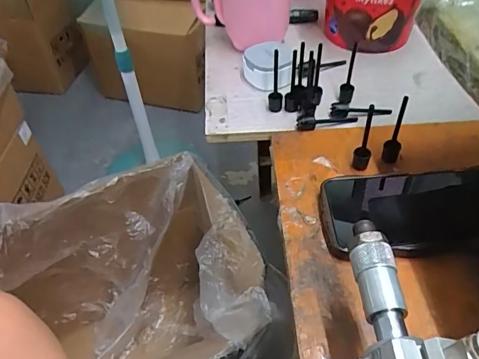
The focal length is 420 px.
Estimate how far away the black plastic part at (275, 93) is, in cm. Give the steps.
Edges: (275, 49), (275, 112)
Physical size ≈ 6.2 cm
Apparent size = 112 - 49 = 63 px
Depth = focal length * physical size / apparent size = 420 * 6.2 / 63 = 41.3 cm
